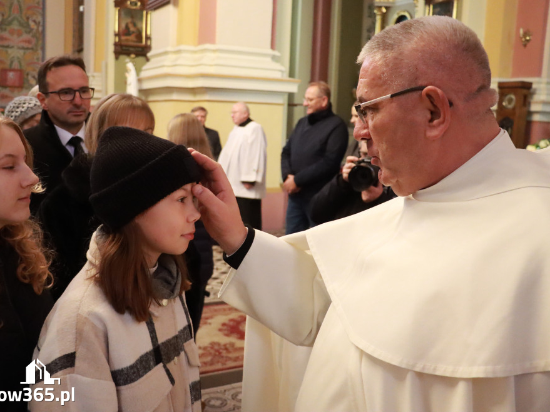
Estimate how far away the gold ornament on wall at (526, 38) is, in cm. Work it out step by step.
Edges: (525, 29), (525, 47)
Real size ≈ 23.3 cm
Size in the image = 47 - 29 = 18 px
Focal length ≈ 570 px
Depth = focal length * real size / size in the image = 570 * 23.3 / 18 = 737.8 cm
